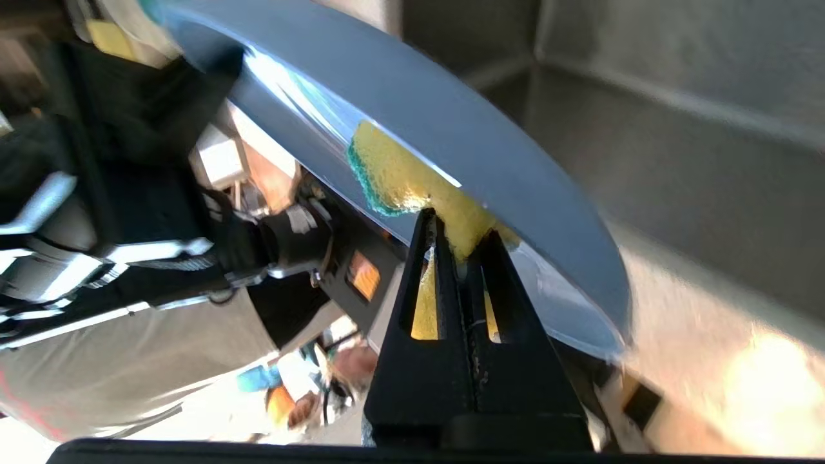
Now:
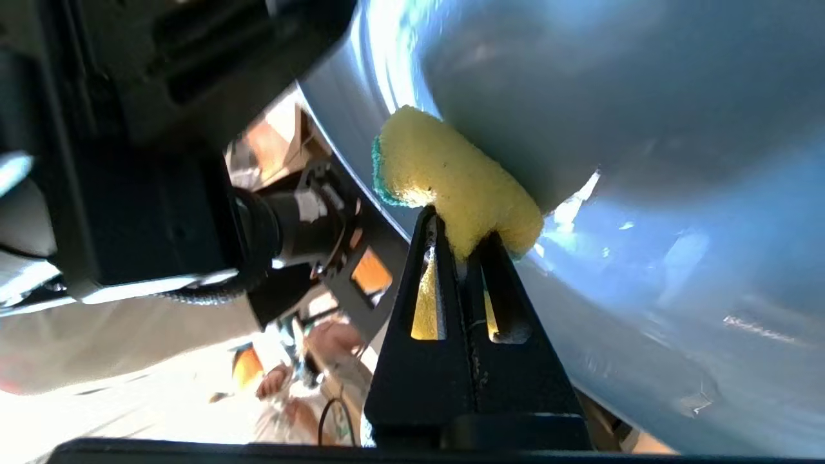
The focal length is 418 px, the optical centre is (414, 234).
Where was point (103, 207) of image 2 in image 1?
[123, 199]
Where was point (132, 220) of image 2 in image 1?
[143, 206]
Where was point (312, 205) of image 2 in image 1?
[302, 218]
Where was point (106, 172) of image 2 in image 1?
[123, 177]
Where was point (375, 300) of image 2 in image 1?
[368, 295]
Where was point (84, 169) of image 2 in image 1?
[109, 176]
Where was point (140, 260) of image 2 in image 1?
[150, 231]
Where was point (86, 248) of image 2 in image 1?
[115, 225]
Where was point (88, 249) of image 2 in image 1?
[117, 225]
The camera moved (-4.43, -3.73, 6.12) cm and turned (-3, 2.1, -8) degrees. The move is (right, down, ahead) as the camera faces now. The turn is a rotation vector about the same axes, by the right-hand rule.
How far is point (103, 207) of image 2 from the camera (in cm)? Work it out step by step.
In image 1: (123, 199)
Lens distortion: small
Corrected for the turn = (123, 199) rotated by (3, -2.1, 8) degrees = (107, 133)
Shift in y = 133 - 207 = -74 px
Pixels from centre = 133 - 234 = -101 px
Depth = (focal length · move down - pixels from centre · move ahead) / shift = (418 · (-3.73) - (-101) · 6.12) / (-74) = (-1559.14 - (-618.12)) / (-74) = -941.02 / (-74) = 12.7 cm
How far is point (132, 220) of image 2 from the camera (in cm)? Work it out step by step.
In image 1: (143, 206)
Lens distortion: small
Corrected for the turn = (143, 206) rotated by (3, -2.1, 8) degrees = (127, 143)
Shift in y = 143 - 220 = -77 px
Pixels from centre = 143 - 234 = -91 px
Depth = (focal length · move down - pixels from centre · move ahead) / shift = (418 · (-3.73) - (-91) · 6.12) / (-77) = (-1559.14 - (-556.92)) / (-77) = -1002.22 / (-77) = 13.0 cm
